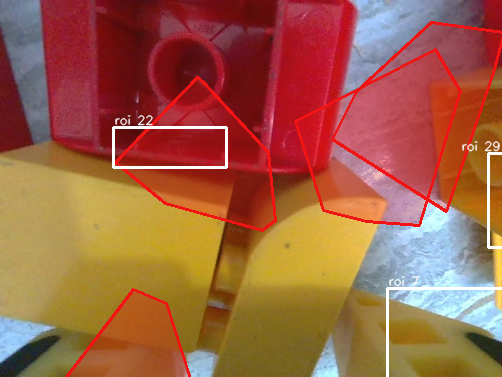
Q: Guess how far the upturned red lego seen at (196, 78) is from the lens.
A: Somewhere near 0.065 meters.
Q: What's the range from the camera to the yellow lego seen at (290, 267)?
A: Roughly 0.053 meters.
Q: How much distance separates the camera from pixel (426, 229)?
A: Approximately 0.086 meters.
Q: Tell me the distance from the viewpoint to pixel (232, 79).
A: Roughly 0.066 meters from the viewpoint.
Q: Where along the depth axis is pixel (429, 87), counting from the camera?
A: The depth is 0.074 meters.
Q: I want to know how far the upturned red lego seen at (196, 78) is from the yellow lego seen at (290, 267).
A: About 0.043 meters.
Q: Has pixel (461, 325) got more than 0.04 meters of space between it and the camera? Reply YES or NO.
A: YES
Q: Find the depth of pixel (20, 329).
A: Close to 0.096 meters.
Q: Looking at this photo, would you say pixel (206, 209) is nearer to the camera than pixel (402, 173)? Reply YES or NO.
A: YES
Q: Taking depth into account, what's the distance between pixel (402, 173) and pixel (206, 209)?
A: It's about 0.057 meters.
